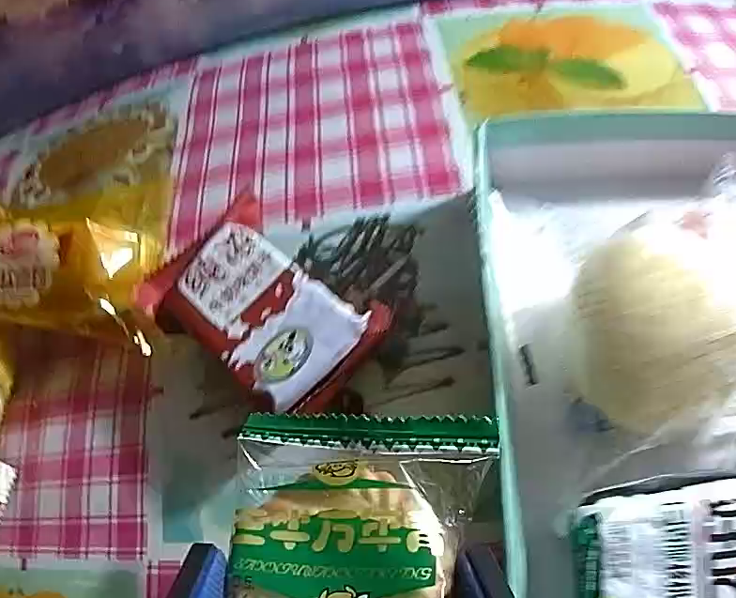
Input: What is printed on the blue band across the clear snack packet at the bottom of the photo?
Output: The band on that packet is green rather than blue, and it has pale lettering on it.
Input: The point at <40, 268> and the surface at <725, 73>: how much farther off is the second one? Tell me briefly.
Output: Just about 3.5 cm.
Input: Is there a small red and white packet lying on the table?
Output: Yes, there is.
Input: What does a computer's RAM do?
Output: It temporarily holds the data and programs that the computer is using so they can be reached quickly.
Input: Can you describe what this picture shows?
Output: Several wrapped snacks lie on a patterned tablecloth, next to a shallow open box holding a pale round item in clear wrapping and another packet.
